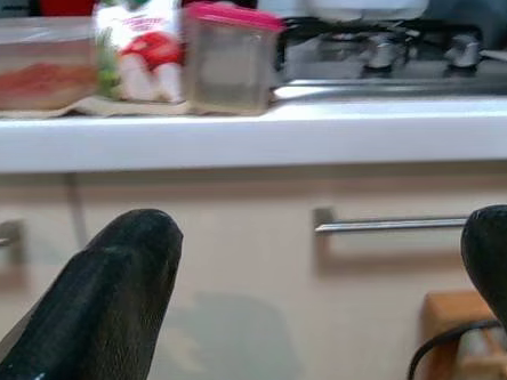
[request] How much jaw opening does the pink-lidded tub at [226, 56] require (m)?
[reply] 0.063 m.
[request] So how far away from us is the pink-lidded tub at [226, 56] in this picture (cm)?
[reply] 30.9 cm.
